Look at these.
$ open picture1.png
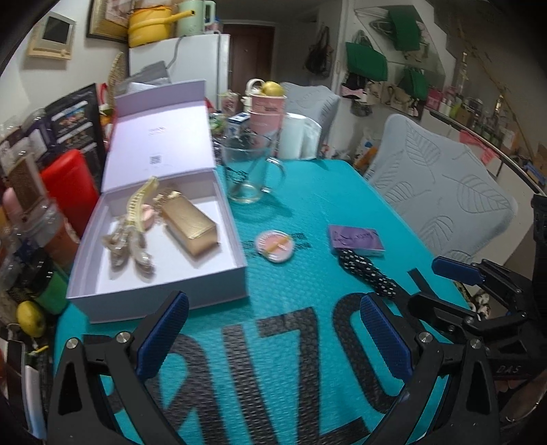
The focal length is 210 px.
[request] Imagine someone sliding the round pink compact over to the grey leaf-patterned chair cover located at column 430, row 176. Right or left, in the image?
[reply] Right.
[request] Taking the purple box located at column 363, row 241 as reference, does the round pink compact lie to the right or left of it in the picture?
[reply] Left.
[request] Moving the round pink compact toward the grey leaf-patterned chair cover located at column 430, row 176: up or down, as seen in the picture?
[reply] Up.
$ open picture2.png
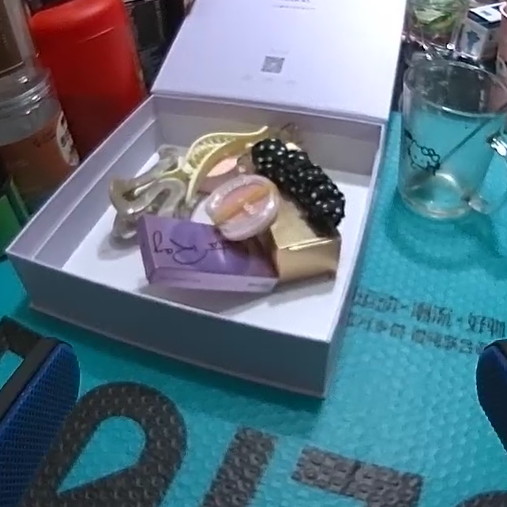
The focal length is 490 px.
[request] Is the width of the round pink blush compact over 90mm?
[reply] No.
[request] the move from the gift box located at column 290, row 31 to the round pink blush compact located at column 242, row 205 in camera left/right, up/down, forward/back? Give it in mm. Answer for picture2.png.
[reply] Left by 36mm, then down by 165mm, then back by 114mm.
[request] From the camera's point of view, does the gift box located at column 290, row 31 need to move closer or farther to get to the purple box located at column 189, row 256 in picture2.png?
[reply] Closer.
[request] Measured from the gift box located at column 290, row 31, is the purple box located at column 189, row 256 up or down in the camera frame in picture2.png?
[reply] Down.
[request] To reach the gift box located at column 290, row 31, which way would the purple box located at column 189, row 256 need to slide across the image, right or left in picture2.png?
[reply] Right.
